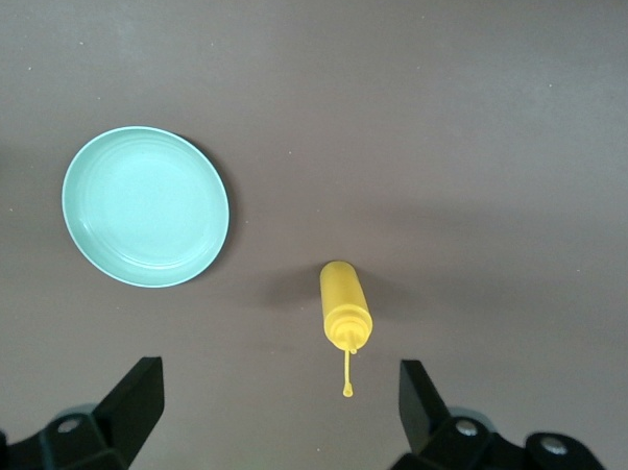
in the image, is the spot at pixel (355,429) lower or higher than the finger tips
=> Lower.
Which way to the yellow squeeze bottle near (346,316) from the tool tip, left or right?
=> Right.
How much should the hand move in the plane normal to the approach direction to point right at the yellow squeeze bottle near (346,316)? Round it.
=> Right 5 cm, down 6 cm.
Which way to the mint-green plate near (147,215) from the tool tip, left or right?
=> Left.
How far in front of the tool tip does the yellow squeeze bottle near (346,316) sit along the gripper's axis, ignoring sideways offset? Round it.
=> Around 22 cm.
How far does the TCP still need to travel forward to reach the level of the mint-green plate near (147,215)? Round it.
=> Around 35 cm.
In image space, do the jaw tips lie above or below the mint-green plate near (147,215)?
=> Below.
